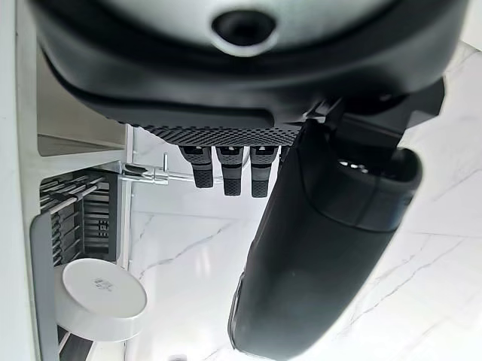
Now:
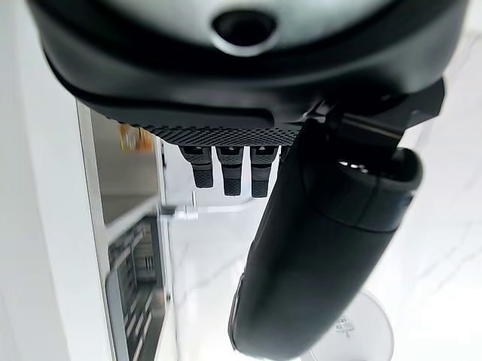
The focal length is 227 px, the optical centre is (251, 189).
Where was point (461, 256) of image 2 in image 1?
[420, 261]
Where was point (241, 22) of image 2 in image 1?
on the gripper
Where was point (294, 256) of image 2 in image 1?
on the gripper
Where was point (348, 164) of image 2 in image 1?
on the gripper
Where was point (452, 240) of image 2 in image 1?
[415, 245]
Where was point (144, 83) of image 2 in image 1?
on the gripper
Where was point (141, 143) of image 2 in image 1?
hidden
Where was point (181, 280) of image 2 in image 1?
[139, 253]
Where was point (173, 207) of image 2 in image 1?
[140, 169]
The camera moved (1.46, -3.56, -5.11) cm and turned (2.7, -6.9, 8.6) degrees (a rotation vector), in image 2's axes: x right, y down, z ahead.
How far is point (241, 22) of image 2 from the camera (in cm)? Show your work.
Same point in image 1: it moves with the camera, so can't triangulate
Estimated depth ≈ 4.1 cm
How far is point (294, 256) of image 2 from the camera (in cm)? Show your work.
Same point in image 1: it moves with the camera, so can't triangulate
Estimated depth ≈ 5.9 cm
